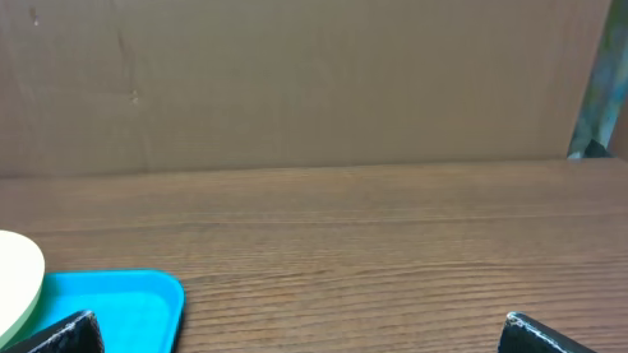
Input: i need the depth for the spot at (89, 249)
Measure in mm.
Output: 431 mm
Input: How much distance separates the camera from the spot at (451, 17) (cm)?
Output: 54.7 cm
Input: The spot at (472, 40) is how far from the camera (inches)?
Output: 22.1 in
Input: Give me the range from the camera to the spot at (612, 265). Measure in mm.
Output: 404 mm
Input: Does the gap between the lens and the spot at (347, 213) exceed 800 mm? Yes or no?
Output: no
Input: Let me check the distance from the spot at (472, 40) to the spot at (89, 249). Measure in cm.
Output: 53.8 cm
